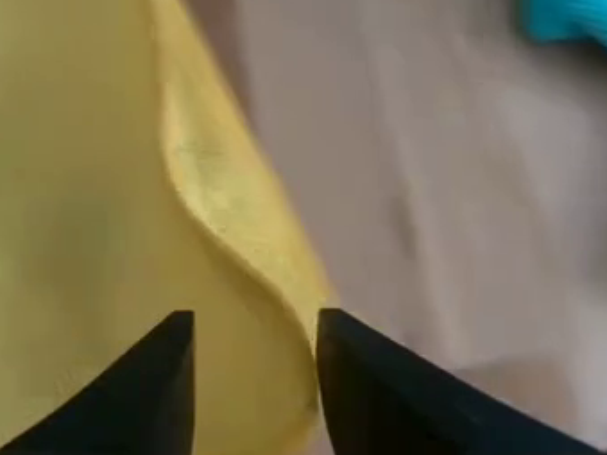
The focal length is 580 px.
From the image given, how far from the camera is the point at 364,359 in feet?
0.28

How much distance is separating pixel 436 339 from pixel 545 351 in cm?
3.4

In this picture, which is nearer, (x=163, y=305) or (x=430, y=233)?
(x=163, y=305)

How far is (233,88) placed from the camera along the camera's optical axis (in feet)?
0.58

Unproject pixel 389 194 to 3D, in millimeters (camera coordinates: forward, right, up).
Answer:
(182, 25, 10)

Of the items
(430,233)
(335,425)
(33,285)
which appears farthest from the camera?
(430,233)

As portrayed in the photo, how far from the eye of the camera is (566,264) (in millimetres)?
194

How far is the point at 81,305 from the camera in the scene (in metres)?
0.14

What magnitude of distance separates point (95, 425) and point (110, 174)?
10.3cm

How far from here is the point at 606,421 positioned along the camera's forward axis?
0.18m

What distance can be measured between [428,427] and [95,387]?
0.04 meters

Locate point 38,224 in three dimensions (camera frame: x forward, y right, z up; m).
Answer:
(0.145, -0.070, 0.001)

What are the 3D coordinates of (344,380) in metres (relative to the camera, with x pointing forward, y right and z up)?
(0.089, 0.006, -0.023)

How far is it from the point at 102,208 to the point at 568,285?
5.56 inches

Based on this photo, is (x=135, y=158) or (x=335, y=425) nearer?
(x=335, y=425)

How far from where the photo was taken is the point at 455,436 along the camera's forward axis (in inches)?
2.51

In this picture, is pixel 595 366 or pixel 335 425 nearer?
pixel 335 425

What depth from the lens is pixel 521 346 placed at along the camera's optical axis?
18.0cm

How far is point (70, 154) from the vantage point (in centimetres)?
15.1

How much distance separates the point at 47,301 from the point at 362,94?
0.377 feet

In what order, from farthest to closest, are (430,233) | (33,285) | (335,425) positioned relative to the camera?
(430,233)
(33,285)
(335,425)

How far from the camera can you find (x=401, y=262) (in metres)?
0.18

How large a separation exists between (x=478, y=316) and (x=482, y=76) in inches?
3.22
